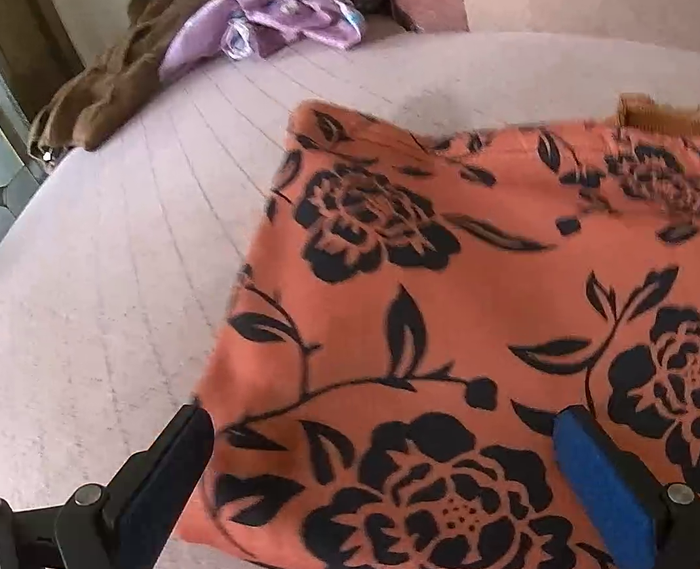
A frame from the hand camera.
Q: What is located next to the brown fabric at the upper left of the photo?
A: A purple piece of fabric lies next to the brown fabric.
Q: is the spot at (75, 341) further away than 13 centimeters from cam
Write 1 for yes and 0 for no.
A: 1
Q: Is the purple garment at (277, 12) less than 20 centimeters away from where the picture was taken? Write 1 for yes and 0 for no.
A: 0
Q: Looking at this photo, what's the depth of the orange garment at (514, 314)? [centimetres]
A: About 12.8 centimeters
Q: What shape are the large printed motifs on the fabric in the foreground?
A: The large printed motifs are shaped like blossoming flowers with many petals.
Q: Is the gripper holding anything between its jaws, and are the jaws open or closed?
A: The jaws are open and do not appear to be gripping anything.
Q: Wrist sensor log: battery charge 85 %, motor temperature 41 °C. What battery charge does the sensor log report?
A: 85 %
